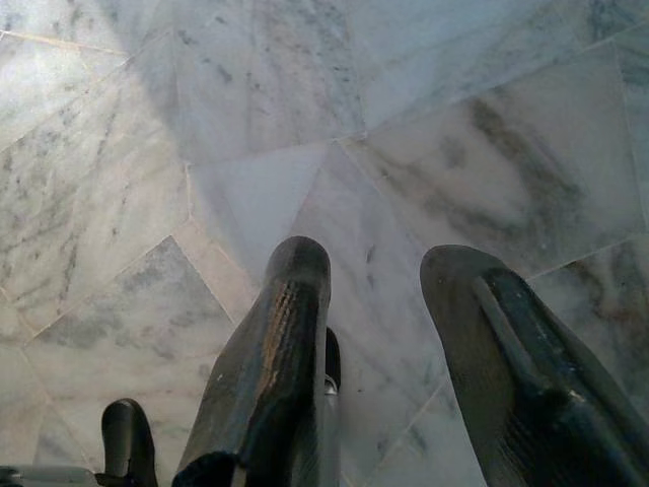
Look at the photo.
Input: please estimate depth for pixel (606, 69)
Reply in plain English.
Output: Pixel (606, 69) is at a depth of 687 millimeters.
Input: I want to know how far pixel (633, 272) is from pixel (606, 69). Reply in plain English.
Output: A straight line from pixel (633, 272) to pixel (606, 69) would be 344 millimeters long.
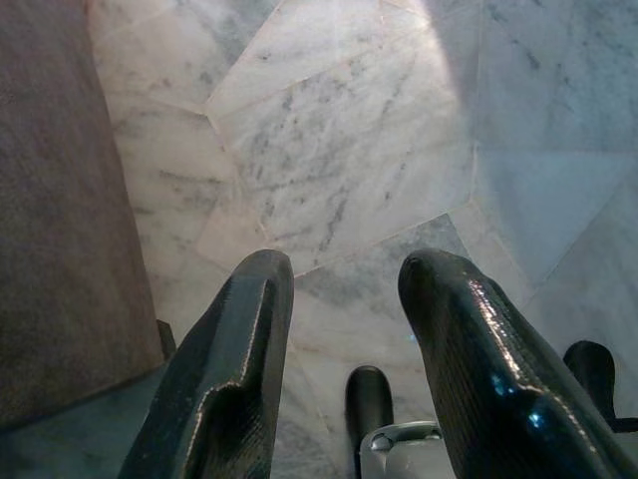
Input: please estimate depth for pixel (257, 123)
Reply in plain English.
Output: Pixel (257, 123) is at a depth of 712 millimeters.
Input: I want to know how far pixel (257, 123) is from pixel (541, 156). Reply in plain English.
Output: A straight line from pixel (257, 123) to pixel (541, 156) would be 485 millimeters long.
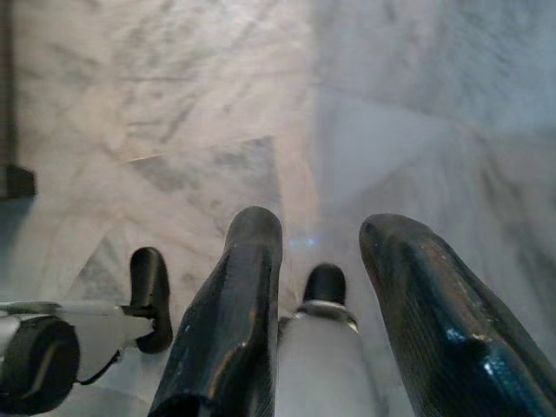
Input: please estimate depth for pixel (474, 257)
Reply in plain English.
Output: Pixel (474, 257) is at a depth of 599 millimeters.
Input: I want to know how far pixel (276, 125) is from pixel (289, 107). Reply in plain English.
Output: A straight line from pixel (276, 125) to pixel (289, 107) would be 41 millimeters long.
